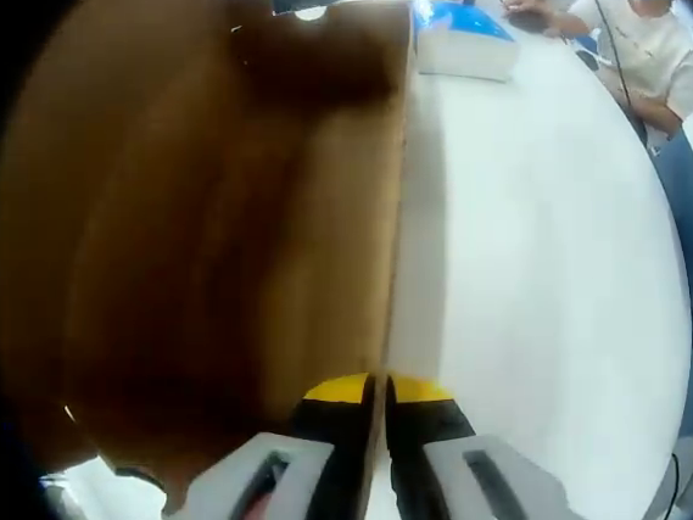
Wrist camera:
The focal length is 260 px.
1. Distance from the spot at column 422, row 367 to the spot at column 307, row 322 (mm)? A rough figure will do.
68 mm
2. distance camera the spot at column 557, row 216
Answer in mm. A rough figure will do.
129 mm
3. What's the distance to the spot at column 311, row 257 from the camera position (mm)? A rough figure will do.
157 mm
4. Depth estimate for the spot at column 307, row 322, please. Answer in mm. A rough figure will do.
145 mm
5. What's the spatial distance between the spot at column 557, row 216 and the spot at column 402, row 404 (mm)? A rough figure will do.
155 mm
